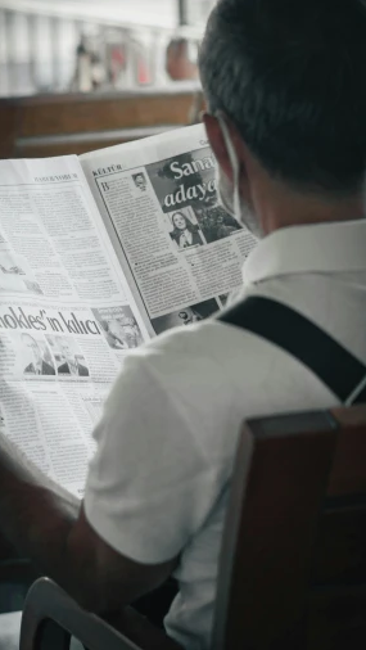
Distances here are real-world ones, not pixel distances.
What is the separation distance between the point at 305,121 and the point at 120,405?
0.98ft

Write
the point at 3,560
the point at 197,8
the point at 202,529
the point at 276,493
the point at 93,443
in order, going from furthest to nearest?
the point at 197,8 → the point at 3,560 → the point at 93,443 → the point at 202,529 → the point at 276,493

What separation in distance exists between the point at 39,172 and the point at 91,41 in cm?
339

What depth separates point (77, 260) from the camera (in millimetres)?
1657

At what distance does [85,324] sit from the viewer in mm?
1608

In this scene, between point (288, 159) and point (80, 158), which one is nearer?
point (288, 159)

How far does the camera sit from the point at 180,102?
283 centimetres

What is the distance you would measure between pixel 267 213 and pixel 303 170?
6cm

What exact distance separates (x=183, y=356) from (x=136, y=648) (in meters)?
0.25

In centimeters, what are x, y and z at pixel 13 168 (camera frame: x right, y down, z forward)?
(-21, -19, 169)

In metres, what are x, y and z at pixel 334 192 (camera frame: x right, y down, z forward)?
(0.14, -0.12, 1.25)

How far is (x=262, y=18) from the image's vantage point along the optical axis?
1206 millimetres

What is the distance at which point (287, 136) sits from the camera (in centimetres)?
121

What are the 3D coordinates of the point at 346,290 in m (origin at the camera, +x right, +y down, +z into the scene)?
(0.14, -0.03, 1.20)

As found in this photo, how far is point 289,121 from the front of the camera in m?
1.20

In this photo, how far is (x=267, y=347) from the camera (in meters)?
1.14

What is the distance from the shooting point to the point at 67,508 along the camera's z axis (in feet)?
4.22

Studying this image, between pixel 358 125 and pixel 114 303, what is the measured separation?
1.71 ft

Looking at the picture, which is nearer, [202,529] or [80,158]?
[202,529]

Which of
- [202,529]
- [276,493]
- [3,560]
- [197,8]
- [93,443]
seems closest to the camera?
[276,493]

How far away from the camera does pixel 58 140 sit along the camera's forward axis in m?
2.73

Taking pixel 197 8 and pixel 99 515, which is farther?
pixel 197 8

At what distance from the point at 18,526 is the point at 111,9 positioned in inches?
582
